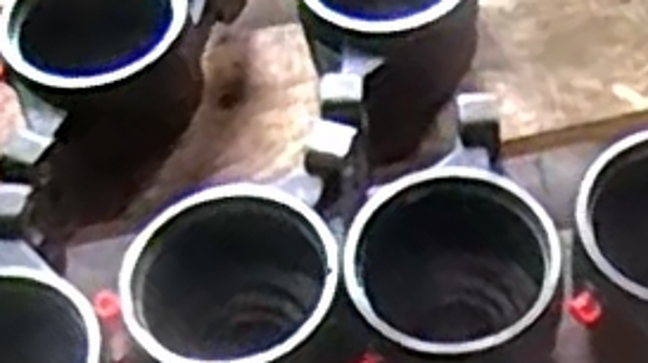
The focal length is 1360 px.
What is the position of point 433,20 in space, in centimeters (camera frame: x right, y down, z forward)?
(6.8, -10.1, 84.7)

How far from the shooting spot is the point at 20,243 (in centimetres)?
77.2

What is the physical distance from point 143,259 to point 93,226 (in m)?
0.132

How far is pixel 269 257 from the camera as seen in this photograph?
2.586ft

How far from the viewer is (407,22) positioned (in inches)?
33.19

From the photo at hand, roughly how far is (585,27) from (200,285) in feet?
1.130

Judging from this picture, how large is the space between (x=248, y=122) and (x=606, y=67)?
248 millimetres

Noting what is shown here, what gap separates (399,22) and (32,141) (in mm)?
230

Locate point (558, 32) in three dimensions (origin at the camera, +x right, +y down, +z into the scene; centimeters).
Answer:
(16.6, -10.5, 94.8)

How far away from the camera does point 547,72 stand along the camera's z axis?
925mm

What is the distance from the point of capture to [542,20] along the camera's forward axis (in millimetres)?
954

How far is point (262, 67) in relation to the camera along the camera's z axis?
0.950 meters

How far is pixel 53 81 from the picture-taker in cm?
83.8

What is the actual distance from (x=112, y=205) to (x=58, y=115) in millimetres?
84

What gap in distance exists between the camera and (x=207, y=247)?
0.775m

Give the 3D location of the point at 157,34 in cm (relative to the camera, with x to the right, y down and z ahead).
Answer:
(-9.9, -8.9, 82.8)

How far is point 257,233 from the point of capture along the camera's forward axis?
0.782m

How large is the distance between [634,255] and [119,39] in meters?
0.335
